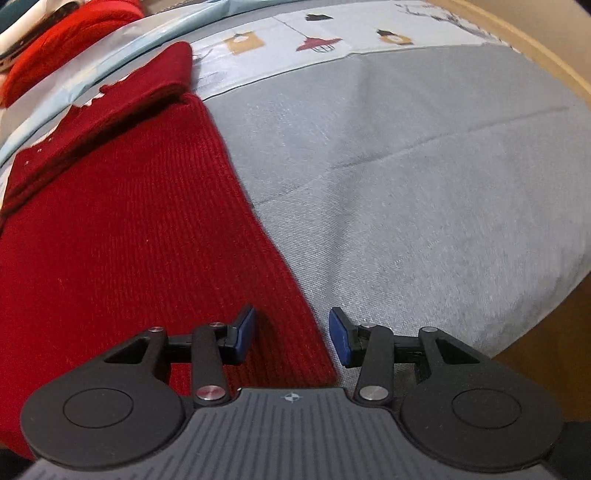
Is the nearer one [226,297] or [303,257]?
[226,297]

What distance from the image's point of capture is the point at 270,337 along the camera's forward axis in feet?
0.465

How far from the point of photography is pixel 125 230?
0.707ft

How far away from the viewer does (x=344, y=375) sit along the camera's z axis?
5.08 inches

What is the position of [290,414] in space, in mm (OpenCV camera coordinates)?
(-1, 35, 52)

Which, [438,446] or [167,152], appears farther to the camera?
[167,152]

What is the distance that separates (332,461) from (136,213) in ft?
0.815

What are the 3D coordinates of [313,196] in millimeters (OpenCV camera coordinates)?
(15, -40, 205)

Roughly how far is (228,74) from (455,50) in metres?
0.363

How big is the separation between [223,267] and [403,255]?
0.393ft

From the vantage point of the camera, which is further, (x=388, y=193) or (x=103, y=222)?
(x=103, y=222)

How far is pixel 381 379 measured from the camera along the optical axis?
6.3 cm

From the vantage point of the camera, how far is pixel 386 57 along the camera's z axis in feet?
0.979

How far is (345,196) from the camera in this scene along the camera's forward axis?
200 mm

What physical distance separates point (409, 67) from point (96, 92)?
656 mm

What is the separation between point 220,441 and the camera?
4.2 cm

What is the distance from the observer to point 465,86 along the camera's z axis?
0.252m

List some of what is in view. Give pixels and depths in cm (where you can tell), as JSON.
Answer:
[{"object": "grey sheet", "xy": [425, 192], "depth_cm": 19.1}, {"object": "pale printed band", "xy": [333, 37]}, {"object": "garment", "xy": [121, 236], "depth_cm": 21.3}]
